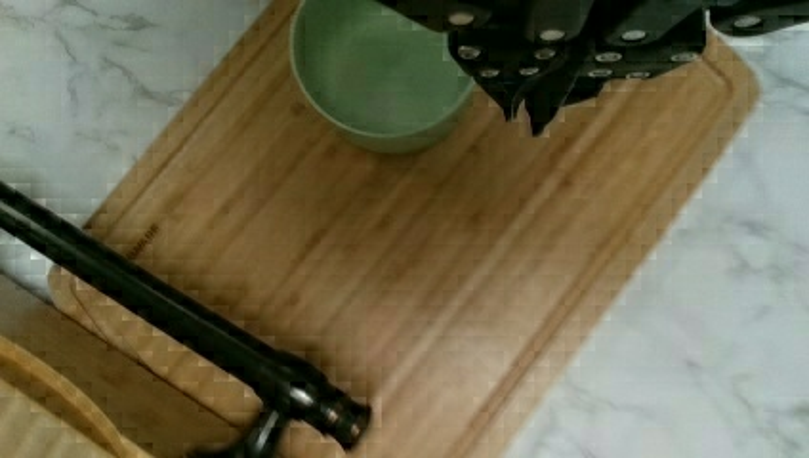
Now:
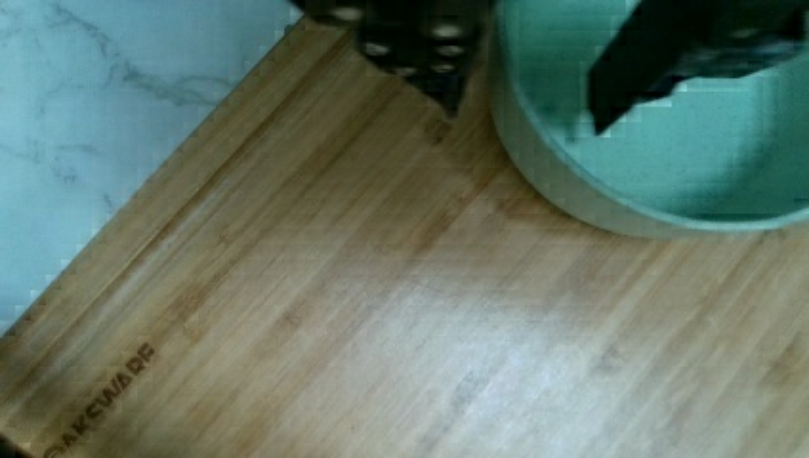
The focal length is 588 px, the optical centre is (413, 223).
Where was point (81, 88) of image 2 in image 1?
[118, 101]
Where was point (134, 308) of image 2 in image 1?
[147, 207]
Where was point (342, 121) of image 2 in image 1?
[248, 106]
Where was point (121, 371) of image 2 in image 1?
[142, 238]
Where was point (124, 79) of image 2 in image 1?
[141, 94]
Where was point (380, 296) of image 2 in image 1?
[269, 194]
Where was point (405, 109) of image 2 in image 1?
[281, 98]
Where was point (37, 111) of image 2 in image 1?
[96, 115]
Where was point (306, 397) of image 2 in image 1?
[233, 246]
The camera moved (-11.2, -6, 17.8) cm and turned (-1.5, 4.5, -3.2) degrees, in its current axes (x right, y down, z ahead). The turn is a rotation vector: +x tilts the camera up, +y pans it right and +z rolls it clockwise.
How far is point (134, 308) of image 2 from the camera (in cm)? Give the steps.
Match in image 1: (147, 207)
Lens distortion: small
Corrected for the turn = (147, 207) rotated by (1.5, -4.5, 3.2) degrees = (91, 174)
Shift in y = 174 - 308 = -134 px
Pixels from centre = 174 - 223 = -49 px
Depth = (focal length × move down - pixels from centre × move ahead) / shift = (588 × (-6) - (-49) × 17.8) / (-134) = (-3528 - (-872.2)) / (-134) = -2655.8 / (-134) = 19.8 cm
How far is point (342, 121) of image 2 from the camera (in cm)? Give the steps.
Match in image 1: (248, 106)
Lens distortion: small
Corrected for the turn = (248, 106) rotated by (1.5, -4.5, 3.2) degrees = (203, 76)
Shift in x = 203 - 342 = -139 px
Pixels from centre = 203 - 413 = -210 px
Depth = (focal length × move right - pixels from centre × move ahead) / shift = (588 × (-11.2) - (-210) × 17.8) / (-139) = (-6585.6 - (-3738)) / (-139) = -2847.6 / (-139) = 20.5 cm
